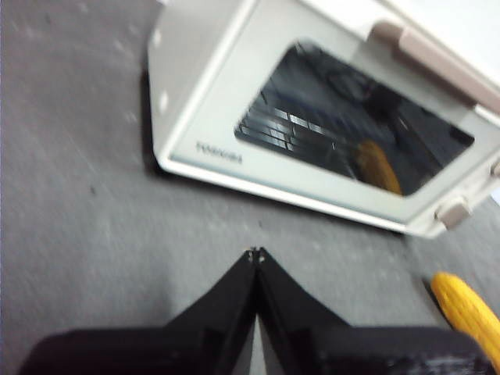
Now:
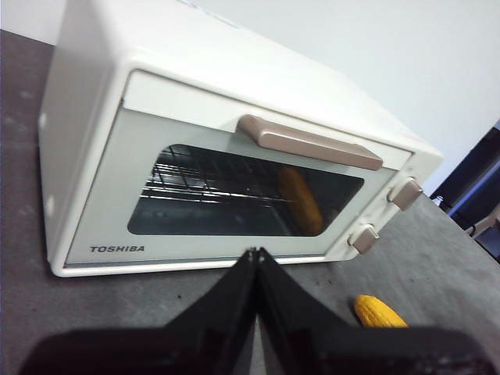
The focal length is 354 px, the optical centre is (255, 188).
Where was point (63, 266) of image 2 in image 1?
[169, 158]
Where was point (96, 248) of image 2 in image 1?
[201, 147]
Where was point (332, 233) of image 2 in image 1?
[419, 202]
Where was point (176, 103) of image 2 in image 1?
out of view
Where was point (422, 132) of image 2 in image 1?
out of view
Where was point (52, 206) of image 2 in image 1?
[165, 101]
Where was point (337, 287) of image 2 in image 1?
[411, 264]
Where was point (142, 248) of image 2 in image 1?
[239, 160]
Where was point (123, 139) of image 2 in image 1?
[261, 19]
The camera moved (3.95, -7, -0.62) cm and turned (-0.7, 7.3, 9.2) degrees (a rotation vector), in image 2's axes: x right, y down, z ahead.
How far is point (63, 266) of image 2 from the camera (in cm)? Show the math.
Match in image 1: (169, 158)
Lens distortion: small
With the camera's turn undone = (169, 158) rotated by (0.7, -7.3, -9.2) degrees = (115, 171)
Parallax in y = 171 - 266 = -95 px
Pixels from centre = 171 - 188 = -17 px
Depth = (focal length * move down - pixels from centre * move ahead) / parallax = (354 * (-7) - (-17) * (-0.62)) / (-95) = (-2478 - 10.54) / (-95) = -2488.54 / (-95) = 26.2 cm
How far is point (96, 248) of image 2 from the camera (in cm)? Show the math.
Match in image 1: (201, 147)
Lens distortion: small
With the camera's turn undone = (201, 147) rotated by (0.7, -7.3, -9.2) degrees = (147, 154)
Parallax in y = 154 - 248 = -94 px
Pixels from centre = 154 - 188 = -34 px
Depth = (focal length * move down - pixels from centre * move ahead) / parallax = (354 * (-7) - (-34) * (-0.62)) / (-94) = (-2478 - 21.08) / (-94) = -2499.08 / (-94) = 26.6 cm
